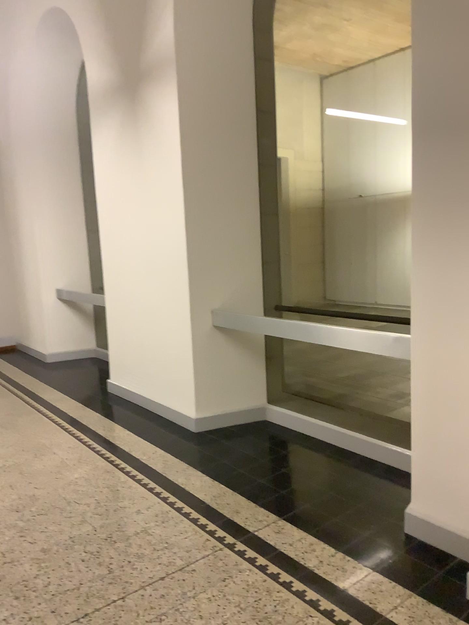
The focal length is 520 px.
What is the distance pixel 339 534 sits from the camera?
8.46 ft

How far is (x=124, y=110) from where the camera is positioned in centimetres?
452

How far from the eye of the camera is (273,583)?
2260mm

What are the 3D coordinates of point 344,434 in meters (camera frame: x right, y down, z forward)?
(0.78, 0.90, 3.62)

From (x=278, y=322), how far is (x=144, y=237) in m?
1.71

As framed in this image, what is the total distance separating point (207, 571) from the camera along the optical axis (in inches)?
92.8

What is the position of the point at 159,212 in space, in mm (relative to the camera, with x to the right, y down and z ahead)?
(-609, -760, 4223)

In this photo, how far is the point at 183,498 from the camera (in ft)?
9.95

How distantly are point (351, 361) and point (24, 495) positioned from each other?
2.68m

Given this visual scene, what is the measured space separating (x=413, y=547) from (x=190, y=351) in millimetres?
2152

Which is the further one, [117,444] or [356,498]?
[117,444]

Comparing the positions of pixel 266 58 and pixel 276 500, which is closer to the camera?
pixel 276 500

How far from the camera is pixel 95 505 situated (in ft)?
9.80

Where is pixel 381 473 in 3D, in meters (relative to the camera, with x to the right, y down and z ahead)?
(0.92, 1.04, 3.21)

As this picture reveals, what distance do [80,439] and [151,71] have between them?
292 centimetres

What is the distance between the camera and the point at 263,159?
410 centimetres

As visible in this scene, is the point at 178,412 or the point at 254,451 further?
the point at 178,412

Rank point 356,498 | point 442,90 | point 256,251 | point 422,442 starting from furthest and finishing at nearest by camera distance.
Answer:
1. point 256,251
2. point 356,498
3. point 422,442
4. point 442,90

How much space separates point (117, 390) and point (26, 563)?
2.54 metres

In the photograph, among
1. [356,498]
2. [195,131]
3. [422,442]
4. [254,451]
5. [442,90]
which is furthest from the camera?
[195,131]

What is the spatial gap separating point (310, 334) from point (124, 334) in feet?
7.31

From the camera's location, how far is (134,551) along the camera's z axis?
2.53m

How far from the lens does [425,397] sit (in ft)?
8.04
